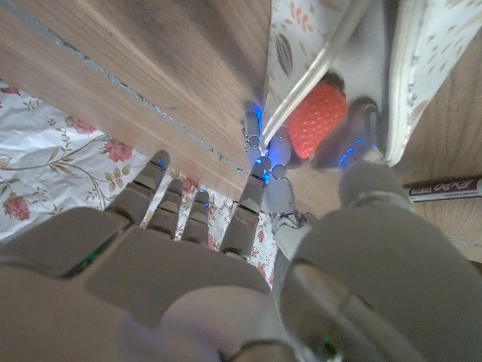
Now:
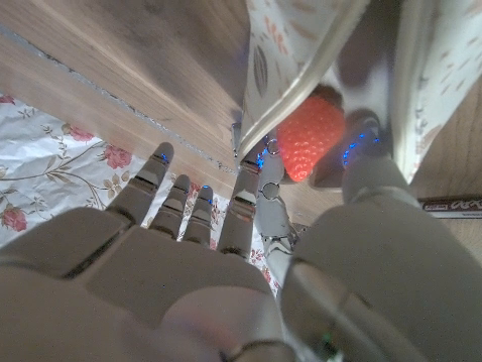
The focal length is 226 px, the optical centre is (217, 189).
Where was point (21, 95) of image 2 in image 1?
[28, 86]
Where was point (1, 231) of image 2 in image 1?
[4, 219]
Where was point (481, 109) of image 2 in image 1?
[455, 89]
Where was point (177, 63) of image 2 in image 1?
[191, 49]
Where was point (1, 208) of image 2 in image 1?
[4, 197]
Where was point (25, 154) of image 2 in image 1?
[29, 145]
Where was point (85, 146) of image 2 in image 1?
[87, 139]
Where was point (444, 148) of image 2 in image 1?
[426, 129]
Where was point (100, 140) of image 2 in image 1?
[102, 133]
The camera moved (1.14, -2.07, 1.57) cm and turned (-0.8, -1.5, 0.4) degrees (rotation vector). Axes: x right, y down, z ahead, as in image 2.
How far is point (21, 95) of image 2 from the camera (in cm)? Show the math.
In image 1: (28, 86)
Lens distortion: small, but non-square pixels can throw off triangulation
Depth by eye ~ 35.4 cm
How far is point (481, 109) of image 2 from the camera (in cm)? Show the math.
In image 1: (455, 89)
Lens distortion: small, but non-square pixels can throw off triangulation
Depth by eye ~ 11.4 cm
